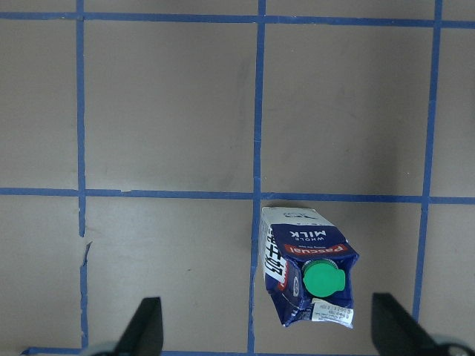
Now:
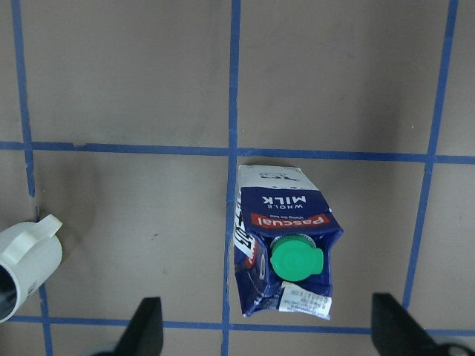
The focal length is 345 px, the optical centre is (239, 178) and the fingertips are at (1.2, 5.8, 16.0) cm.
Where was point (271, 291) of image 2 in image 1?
[304, 305]
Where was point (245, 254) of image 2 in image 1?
[277, 280]
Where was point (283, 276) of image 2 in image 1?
[314, 293]
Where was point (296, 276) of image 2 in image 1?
[324, 292]
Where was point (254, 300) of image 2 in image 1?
[291, 312]
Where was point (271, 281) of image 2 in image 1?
[304, 297]
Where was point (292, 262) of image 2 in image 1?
[321, 281]
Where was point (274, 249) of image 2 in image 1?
[305, 271]
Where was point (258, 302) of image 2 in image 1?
[295, 314]
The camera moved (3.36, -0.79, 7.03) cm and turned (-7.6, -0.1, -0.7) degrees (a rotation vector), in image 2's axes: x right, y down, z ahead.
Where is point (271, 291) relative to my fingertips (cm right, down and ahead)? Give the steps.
In image 1: (304, 305)
Lens distortion: small
With the camera's turn undone = (304, 305) rotated by (7.6, 0.1, 0.7) degrees = (301, 256)
Disparity in y = 256 - 291 = -35 px
Pixels from centre = 256 - 178 = 78 px
Depth = (focal length * move down - pixels from centre * move ahead) / disparity = (345 * (-0.79) - 78 * 7.03) / (-35) = (-272.55 - 548.34) / (-35) = -820.89 / (-35) = 23.5 cm
Right of the camera = (x - centre x) * depth / focal length = (271 - 239) * 23.5 / 345 = 2.2 cm
Down from the camera = (y - centre y) * depth / focal length = (291 - 178) * 23.5 / 345 = 7.7 cm
Offset = (right, down, depth) - fingertips = (2.2, 7.7, 23.5) - (1.2, 5.8, 16.0) = (1.0, 1.9, 7.5) cm
Between the fingers? no
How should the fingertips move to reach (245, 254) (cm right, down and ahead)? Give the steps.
In image 1: (277, 280)
Lens distortion: small
With the camera's turn undone = (277, 280) rotated by (7.6, 0.1, 0.7) degrees = (276, 232)
Disparity in x = 276 - 245 = 31 px
Pixels from centre = 276 - 239 = 37 px
Depth = (focal length * move right - pixels from centre * move ahead) / disparity = (345 * 3.36 - 37 * 7.03) / 31 = (1159.2 - 260.11) / 31 = 899.09 / 31 = 29.0 cm
Right of the camera = (x - centre x) * depth / focal length = (245 - 239) * 29.0 / 345 = 0.5 cm
Down from the camera = (y - centre y) * depth / focal length = (254 - 178) * 29.0 / 345 = 6.4 cm
Offset = (right, down, depth) - fingertips = (0.5, 6.4, 29.0) - (1.2, 5.8, 16.0) = (-0.7, 0.6, 13.0) cm
Between the fingers? no
